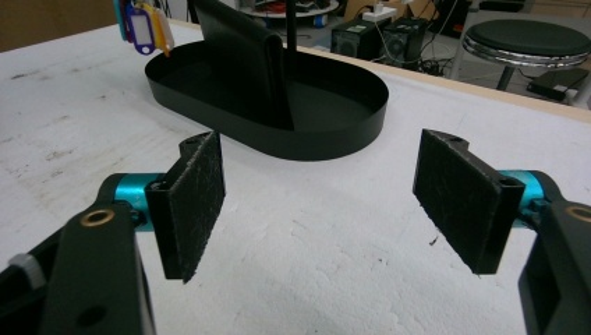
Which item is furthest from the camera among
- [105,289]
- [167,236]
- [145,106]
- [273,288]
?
[145,106]

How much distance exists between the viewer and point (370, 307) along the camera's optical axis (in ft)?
0.527

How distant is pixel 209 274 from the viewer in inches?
7.03

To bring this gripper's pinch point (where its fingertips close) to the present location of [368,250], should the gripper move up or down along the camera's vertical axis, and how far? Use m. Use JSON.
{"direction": "down", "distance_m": 0.045}

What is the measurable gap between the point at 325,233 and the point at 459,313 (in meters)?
0.085

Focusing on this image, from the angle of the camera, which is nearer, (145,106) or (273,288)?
(273,288)

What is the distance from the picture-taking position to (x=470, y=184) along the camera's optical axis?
3.13 inches

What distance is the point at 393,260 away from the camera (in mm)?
182

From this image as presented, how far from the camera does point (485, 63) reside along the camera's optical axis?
77.14 inches

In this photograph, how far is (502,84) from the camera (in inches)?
38.78

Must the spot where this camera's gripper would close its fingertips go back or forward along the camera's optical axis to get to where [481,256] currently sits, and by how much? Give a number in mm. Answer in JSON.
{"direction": "back", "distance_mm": 36}

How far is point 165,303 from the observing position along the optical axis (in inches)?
6.51

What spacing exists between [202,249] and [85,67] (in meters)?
0.478

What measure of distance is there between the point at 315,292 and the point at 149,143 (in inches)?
8.28

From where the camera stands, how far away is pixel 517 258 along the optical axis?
7.09 inches

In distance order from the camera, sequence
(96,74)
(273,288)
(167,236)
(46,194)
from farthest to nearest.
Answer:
1. (96,74)
2. (46,194)
3. (273,288)
4. (167,236)

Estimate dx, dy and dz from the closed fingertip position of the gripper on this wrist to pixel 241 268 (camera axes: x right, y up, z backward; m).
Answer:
(-0.041, -0.054, -0.068)

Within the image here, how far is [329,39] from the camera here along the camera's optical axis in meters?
2.732

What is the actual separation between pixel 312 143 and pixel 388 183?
0.067m

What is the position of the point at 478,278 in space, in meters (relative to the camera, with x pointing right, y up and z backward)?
(0.105, -0.064, -0.172)

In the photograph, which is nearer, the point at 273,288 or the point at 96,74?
the point at 273,288

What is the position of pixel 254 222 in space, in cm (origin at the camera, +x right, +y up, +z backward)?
(-2.8, -3.8, -20.8)

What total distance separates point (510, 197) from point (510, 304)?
12.9cm

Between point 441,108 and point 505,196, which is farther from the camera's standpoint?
point 441,108

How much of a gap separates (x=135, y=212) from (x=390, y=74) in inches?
14.87

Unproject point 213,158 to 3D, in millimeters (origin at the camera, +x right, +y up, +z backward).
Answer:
(-28, 3, -106)

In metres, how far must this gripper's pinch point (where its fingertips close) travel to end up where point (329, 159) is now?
0.148
